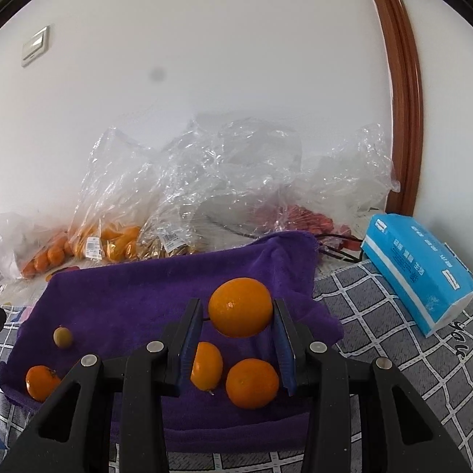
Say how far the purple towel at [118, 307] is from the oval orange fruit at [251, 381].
about 7.6 inches

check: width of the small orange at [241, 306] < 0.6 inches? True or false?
false

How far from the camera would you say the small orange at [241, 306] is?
about 3.9 inches

